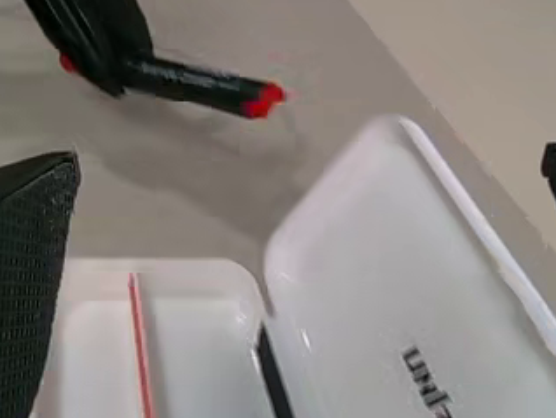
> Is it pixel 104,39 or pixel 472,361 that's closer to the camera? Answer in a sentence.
Pixel 472,361 is in front.
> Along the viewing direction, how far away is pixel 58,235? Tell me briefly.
Looks like 9.5 centimeters.
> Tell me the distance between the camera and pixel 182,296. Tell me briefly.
Close to 28.8 centimeters.
